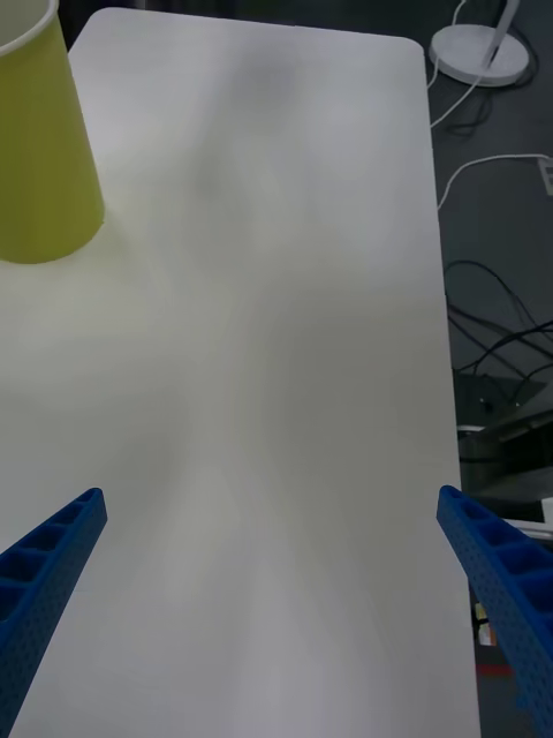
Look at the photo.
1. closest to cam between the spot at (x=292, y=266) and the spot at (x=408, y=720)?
The spot at (x=408, y=720).
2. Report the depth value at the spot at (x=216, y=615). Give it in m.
About 0.368 meters.
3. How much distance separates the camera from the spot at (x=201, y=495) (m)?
About 0.415 meters.
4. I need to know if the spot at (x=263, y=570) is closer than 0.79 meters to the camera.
Yes.
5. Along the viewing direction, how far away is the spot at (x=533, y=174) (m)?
About 1.862 meters.
